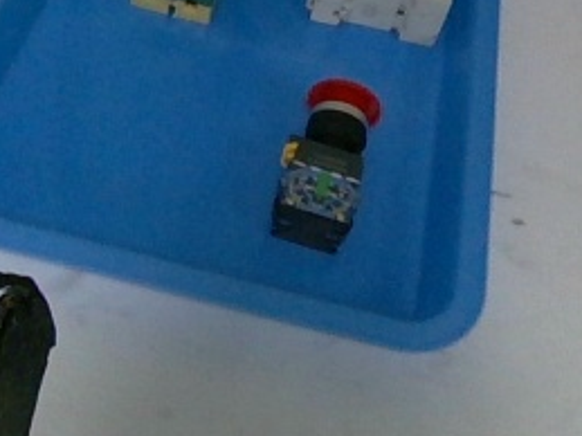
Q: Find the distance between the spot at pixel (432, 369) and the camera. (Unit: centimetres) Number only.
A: 39.5
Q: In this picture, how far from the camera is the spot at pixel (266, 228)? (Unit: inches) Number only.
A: 16.3
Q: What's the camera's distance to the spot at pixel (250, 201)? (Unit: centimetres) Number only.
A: 42.0
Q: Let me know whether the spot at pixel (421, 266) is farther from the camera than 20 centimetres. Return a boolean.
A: true
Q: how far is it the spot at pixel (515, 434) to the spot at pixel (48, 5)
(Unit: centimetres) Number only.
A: 30.7
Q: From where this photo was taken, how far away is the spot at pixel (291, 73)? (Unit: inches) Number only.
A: 18.3
